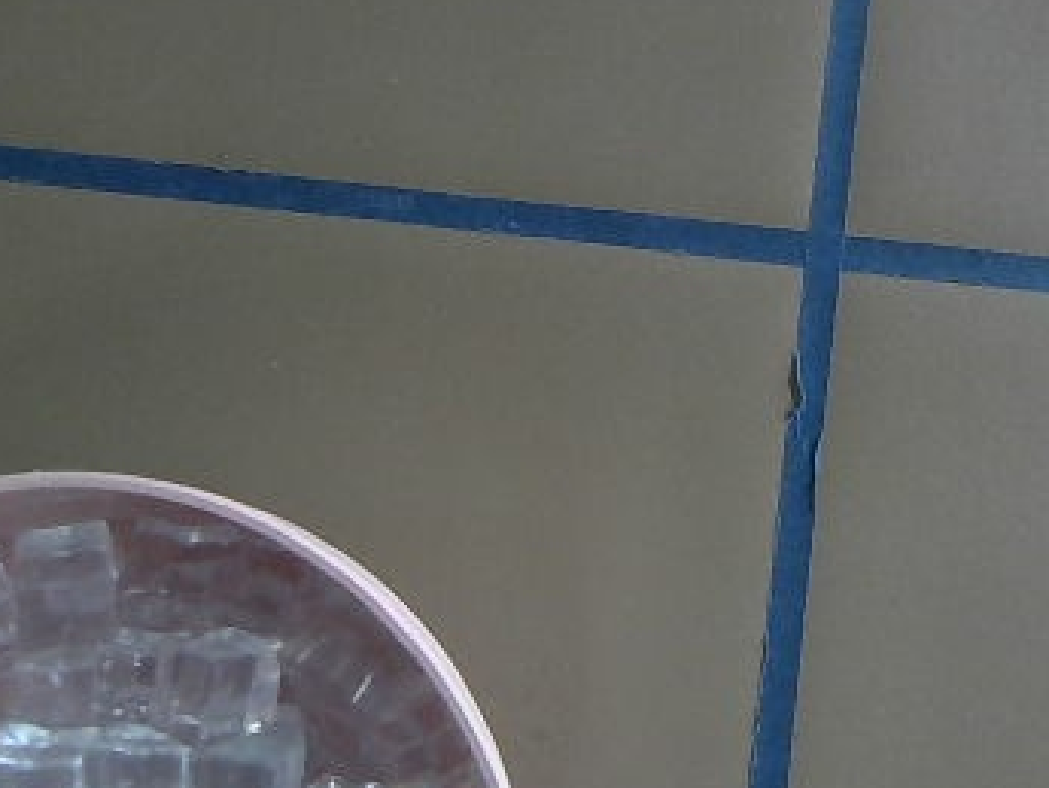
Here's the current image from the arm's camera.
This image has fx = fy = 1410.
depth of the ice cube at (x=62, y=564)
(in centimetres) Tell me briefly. From the lens, the ice cube at (x=62, y=564) is about 34.2 centimetres away.
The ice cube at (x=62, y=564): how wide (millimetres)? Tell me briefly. The real width of the ice cube at (x=62, y=564) is roughly 24 millimetres.
